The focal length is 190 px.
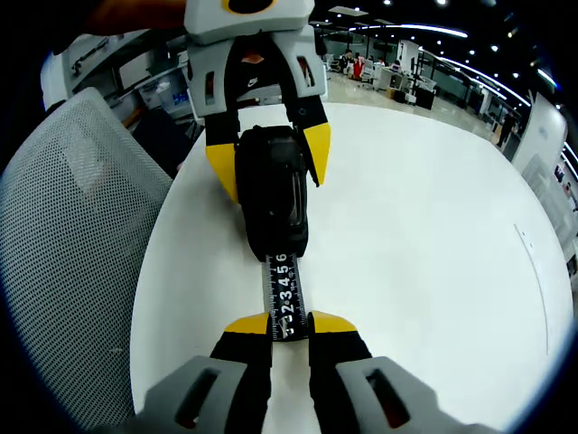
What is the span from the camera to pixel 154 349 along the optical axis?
0.101m

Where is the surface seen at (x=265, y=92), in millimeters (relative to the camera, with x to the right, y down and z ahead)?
(-123, -635, 760)

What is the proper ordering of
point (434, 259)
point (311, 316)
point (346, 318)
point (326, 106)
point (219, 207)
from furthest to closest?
point (326, 106)
point (219, 207)
point (434, 259)
point (346, 318)
point (311, 316)

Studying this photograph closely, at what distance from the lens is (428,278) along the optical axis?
0.136m

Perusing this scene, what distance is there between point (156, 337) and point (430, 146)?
20.35 inches

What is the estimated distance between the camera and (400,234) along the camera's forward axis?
167 mm

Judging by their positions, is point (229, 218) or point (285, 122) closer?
point (229, 218)

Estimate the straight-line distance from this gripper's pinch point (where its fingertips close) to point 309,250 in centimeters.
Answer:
5.3

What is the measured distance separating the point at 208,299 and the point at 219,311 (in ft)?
0.045

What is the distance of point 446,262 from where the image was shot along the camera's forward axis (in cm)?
14.3

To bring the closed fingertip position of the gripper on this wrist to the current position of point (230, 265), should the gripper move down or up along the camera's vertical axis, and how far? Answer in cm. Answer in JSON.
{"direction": "up", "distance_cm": 2.7}

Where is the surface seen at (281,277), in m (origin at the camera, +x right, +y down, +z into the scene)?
(-0.007, 0.037, 0.131)

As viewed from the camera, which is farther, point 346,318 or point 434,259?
point 434,259

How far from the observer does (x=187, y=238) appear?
17.0 centimetres

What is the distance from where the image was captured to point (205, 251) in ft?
0.527

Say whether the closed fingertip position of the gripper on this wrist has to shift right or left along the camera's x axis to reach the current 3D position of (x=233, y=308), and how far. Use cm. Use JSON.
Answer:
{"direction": "left", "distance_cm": 4.8}

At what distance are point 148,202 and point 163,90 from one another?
96.8cm

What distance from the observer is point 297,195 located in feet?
0.381

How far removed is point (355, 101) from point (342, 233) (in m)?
3.513

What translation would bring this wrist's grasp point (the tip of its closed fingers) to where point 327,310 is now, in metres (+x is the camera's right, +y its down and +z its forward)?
(0.022, 0.001, 0.002)

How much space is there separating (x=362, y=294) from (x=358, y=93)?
170.72 inches

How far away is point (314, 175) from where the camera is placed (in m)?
0.142

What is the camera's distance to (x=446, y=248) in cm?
15.4

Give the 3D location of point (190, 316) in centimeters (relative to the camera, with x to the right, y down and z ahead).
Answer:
(-8.0, 7.4, 12.3)

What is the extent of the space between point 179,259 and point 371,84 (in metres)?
5.375

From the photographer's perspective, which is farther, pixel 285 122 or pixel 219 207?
pixel 285 122

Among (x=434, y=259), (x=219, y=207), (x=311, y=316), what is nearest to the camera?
(x=311, y=316)
